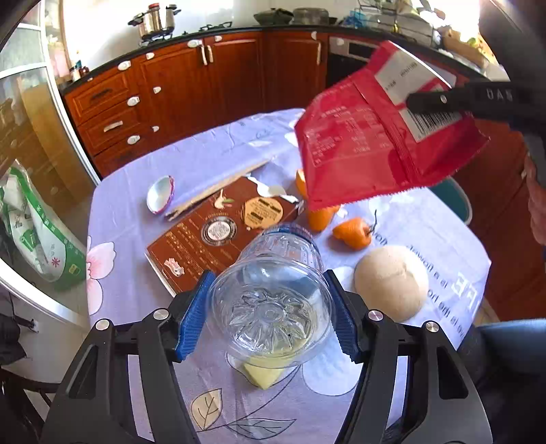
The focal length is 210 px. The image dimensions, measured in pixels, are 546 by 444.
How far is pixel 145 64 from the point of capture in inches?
28.37

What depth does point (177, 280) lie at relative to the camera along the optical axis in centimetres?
20.5

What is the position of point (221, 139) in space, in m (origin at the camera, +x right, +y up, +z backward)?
(-0.098, 0.181, -0.427)

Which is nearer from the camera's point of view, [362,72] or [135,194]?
[362,72]

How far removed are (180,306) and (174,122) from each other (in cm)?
128.1

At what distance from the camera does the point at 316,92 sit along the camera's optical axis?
0.931 m

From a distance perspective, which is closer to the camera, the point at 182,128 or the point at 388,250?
the point at 388,250

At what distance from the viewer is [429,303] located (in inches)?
7.36

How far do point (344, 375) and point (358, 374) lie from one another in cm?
1.6

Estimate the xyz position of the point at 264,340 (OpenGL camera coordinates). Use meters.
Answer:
(-0.001, -0.059, -0.093)

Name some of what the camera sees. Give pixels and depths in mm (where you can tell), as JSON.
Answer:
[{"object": "brown box", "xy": [205, 235], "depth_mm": 240}, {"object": "round bun", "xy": [391, 283], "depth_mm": 182}, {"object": "purple floral tablecloth", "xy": [143, 273], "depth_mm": 232}, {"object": "foil cup", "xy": [160, 199], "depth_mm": 297}, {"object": "clear plastic bottle", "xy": [276, 307]}, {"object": "yellow scrap", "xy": [263, 374], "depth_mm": 156}]

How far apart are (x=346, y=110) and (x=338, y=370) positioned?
0.247 meters

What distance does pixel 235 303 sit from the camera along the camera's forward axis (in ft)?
0.304

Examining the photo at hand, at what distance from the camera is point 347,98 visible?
0.168 metres

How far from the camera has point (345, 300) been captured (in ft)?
0.278

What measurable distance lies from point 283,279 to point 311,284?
1.4cm

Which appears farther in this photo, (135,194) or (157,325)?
(135,194)

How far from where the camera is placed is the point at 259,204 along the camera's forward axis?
0.268 metres
